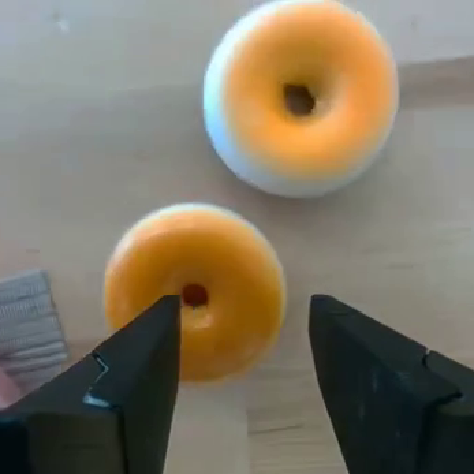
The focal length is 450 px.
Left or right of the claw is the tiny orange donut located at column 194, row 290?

Left.

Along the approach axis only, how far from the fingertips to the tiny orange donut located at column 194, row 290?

1.0 cm.

